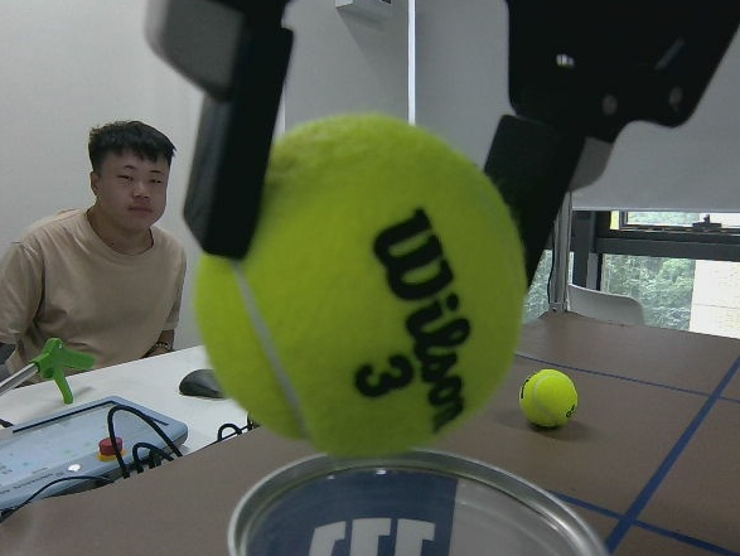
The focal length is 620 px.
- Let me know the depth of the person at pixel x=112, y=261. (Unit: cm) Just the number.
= 175.5
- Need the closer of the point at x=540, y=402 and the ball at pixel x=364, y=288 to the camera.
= ball at pixel x=364, y=288
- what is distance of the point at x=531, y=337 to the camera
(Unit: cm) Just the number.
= 120.8
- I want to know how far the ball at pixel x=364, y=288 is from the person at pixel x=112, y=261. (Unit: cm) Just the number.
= 174.5
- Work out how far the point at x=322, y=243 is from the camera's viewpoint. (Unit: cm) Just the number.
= 15.7
